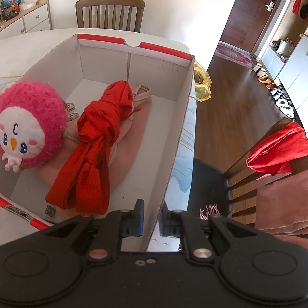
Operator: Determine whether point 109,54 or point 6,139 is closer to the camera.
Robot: point 6,139
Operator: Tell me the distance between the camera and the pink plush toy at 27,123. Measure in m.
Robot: 0.133
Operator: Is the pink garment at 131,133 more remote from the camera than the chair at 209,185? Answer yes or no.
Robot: No
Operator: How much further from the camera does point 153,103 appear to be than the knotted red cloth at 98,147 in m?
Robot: 0.146
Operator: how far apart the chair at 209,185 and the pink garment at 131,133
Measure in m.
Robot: 0.473
